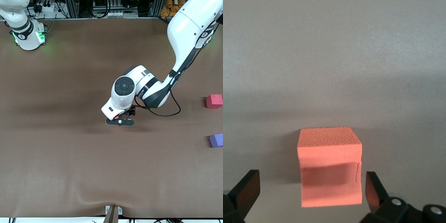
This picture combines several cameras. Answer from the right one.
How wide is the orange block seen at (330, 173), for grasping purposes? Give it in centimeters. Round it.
6
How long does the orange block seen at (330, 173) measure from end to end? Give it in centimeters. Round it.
8
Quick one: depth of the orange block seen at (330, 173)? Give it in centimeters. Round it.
16
